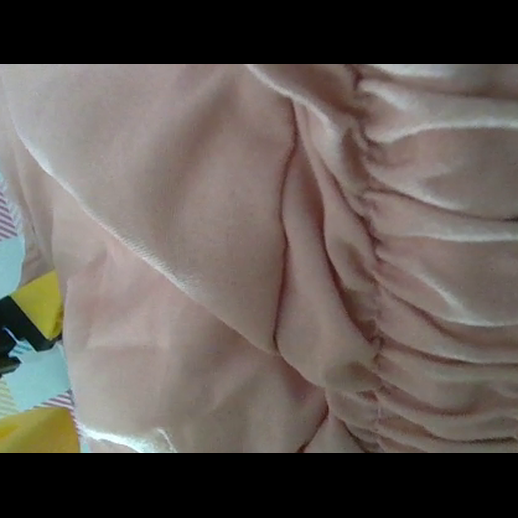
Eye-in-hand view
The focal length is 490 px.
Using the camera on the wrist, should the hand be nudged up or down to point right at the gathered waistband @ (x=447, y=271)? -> up
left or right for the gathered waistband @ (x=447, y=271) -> right
